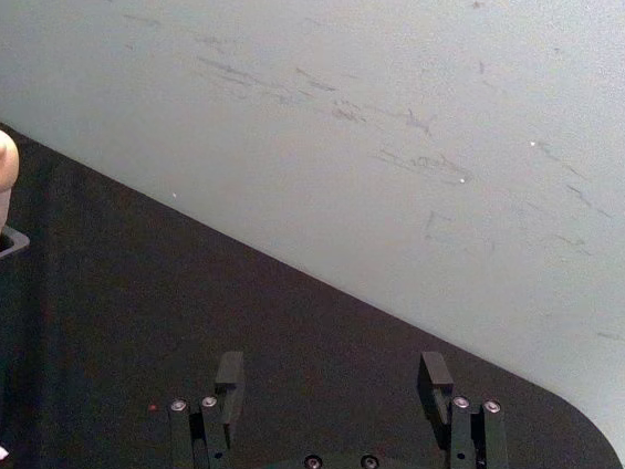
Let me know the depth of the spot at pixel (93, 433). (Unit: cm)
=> 26.3cm
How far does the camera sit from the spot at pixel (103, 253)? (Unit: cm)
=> 37.2cm
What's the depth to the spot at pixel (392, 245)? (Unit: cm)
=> 42.2cm
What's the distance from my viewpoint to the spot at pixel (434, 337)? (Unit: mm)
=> 424mm
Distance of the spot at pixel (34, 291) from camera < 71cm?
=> Yes
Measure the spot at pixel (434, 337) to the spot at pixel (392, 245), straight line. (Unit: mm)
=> 99mm
